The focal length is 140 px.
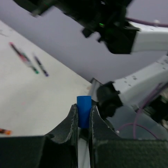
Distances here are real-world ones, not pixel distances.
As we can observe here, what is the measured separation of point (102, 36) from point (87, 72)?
477 mm

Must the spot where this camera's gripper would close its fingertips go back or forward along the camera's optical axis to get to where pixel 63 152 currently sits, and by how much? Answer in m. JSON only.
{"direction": "back", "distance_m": 0.101}

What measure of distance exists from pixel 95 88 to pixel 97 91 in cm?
24.2

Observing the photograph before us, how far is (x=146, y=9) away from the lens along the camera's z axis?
546 millimetres

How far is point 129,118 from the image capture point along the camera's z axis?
65.1 cm

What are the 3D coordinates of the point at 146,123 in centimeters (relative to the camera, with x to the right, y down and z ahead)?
(33.7, 21.2, 70.2)

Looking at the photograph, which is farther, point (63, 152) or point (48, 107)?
point (48, 107)

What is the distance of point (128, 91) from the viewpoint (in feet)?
1.248

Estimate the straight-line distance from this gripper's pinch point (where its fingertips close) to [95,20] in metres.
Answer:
0.169

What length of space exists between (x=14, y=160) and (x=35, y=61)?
1.913 ft

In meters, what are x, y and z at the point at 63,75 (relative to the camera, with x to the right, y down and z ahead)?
(-0.089, -0.038, 0.613)

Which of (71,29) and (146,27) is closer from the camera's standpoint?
(146,27)

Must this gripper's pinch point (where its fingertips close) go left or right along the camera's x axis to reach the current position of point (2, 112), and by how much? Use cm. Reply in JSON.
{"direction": "left", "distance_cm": 19.8}

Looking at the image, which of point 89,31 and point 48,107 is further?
point 48,107

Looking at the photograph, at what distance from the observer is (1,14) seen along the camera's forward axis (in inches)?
27.10

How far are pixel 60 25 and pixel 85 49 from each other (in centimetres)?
16.2

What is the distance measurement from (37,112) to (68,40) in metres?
0.415

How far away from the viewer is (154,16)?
1.804ft

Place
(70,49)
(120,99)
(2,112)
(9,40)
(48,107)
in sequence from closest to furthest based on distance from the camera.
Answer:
(2,112) < (120,99) < (48,107) < (9,40) < (70,49)

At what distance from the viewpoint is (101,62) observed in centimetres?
70.0

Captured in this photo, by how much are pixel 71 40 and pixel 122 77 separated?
322 millimetres

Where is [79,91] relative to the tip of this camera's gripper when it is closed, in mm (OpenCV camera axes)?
(-21, 7, 443)

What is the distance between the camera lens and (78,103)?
0.128 meters

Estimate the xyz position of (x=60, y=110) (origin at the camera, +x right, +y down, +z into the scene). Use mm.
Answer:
(-76, 86, 445)

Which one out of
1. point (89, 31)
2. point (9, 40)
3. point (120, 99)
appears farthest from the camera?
point (9, 40)

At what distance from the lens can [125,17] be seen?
0.243 m

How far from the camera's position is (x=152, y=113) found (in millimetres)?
810
